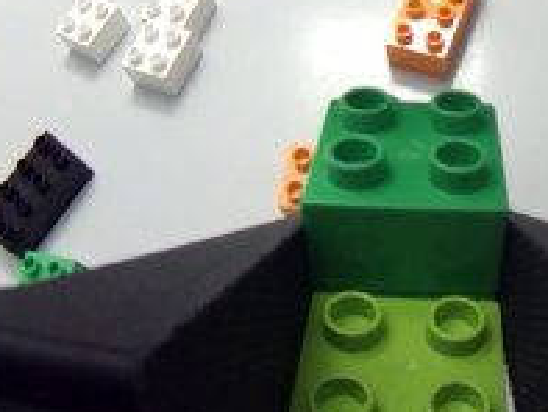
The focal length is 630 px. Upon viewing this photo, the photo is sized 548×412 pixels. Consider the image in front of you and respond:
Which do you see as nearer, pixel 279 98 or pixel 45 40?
pixel 279 98

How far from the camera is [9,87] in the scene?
0.376m

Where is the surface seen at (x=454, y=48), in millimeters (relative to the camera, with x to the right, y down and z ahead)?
(88, -76, 294)

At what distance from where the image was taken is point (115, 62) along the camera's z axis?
36.0cm

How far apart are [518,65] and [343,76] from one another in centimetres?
8.9

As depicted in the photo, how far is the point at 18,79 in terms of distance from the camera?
14.86 inches

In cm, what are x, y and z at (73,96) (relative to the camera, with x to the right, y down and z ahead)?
(-12.0, -5.9, 35.8)

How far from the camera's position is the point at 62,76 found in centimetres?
36.7

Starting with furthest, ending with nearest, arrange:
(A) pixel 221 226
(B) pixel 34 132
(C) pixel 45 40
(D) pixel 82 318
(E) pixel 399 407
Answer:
1. (C) pixel 45 40
2. (B) pixel 34 132
3. (A) pixel 221 226
4. (E) pixel 399 407
5. (D) pixel 82 318

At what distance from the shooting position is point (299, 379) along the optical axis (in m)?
0.091

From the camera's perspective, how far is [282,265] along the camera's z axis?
0.085 m

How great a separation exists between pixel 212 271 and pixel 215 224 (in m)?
0.234

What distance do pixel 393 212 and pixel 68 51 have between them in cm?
33.1

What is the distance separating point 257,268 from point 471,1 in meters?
0.267

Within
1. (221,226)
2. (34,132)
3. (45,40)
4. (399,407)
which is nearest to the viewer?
(399,407)

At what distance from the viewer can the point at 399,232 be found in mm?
94

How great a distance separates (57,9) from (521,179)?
310 millimetres

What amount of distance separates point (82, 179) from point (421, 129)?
0.251 metres

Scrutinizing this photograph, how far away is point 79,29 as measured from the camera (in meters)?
0.349

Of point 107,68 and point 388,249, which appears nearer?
point 388,249

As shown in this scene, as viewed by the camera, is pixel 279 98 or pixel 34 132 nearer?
pixel 279 98

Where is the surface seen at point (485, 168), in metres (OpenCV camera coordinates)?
(0.032, -0.005, 0.093)

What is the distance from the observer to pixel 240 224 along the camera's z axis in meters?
0.299
